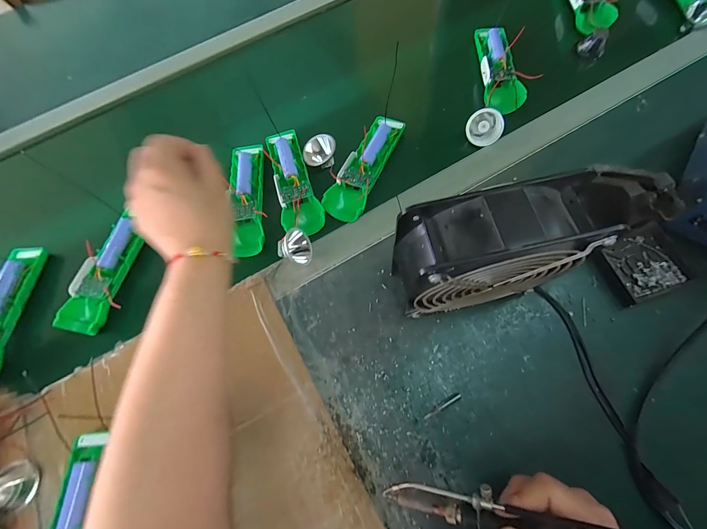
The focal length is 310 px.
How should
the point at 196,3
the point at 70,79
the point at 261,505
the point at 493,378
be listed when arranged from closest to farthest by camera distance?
the point at 261,505 < the point at 493,378 < the point at 70,79 < the point at 196,3

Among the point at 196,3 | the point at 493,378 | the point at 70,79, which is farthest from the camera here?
the point at 196,3

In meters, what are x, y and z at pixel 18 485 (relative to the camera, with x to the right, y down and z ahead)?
(-0.305, 0.201, 0.287)

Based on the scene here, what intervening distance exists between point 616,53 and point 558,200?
39.4 centimetres

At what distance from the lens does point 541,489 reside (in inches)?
8.83

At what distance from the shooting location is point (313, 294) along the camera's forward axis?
0.356 meters

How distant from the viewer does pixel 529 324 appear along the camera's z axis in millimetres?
330

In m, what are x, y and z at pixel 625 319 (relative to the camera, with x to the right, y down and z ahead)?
(0.277, 0.057, 0.320)

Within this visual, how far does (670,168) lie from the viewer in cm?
34.7

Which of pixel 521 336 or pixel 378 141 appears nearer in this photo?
pixel 521 336

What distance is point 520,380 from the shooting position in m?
0.312

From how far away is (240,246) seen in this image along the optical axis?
0.371 metres

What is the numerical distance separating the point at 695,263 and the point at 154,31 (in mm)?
869

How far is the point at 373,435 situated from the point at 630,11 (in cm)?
63.2

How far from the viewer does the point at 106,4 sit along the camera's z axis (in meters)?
0.594

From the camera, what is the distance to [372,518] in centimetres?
27.3

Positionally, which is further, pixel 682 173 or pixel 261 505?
pixel 682 173

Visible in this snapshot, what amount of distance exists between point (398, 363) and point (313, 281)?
0.130m

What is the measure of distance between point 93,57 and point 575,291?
0.803m

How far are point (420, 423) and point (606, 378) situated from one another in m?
0.184

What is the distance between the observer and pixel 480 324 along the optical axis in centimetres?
33.4

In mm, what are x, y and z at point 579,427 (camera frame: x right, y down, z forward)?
(210, 151, 292)

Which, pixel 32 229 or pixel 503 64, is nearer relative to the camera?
pixel 503 64
